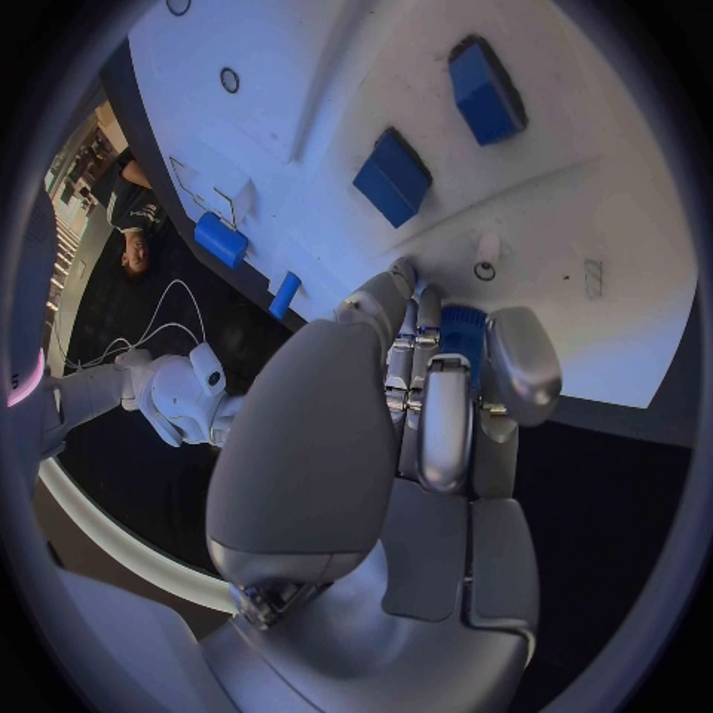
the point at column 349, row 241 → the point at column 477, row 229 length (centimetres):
7.8
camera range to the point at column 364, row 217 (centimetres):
9.5
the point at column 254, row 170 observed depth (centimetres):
10.1
